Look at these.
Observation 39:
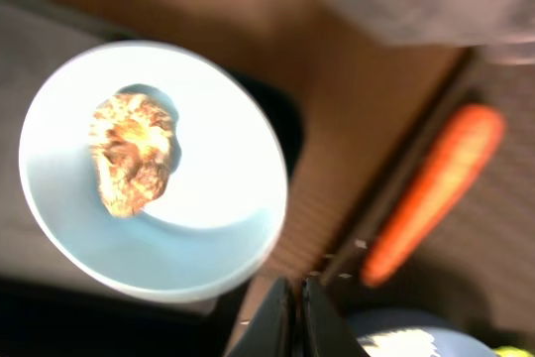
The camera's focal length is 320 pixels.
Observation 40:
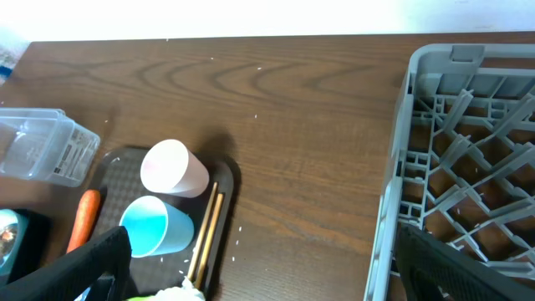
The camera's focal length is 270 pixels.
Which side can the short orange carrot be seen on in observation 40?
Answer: left
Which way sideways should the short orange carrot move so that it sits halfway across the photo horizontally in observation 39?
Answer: left
